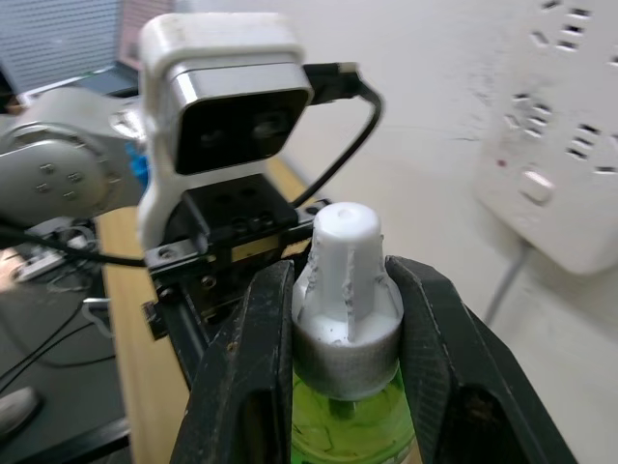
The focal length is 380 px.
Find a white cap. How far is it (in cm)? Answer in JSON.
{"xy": [346, 302], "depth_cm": 7.7}
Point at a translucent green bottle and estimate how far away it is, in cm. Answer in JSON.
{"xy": [370, 430], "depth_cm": 9.7}
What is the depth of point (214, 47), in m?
0.10
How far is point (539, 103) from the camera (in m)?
0.17
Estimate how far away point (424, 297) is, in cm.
7.6
